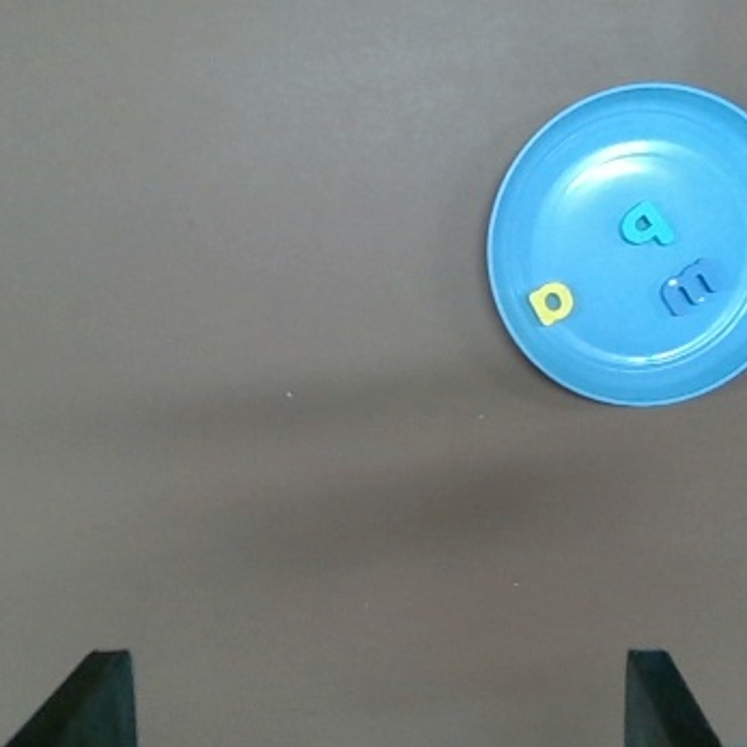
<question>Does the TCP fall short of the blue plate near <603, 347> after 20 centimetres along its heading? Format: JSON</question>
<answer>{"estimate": true}</answer>
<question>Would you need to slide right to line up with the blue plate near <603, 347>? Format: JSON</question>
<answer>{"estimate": true}</answer>
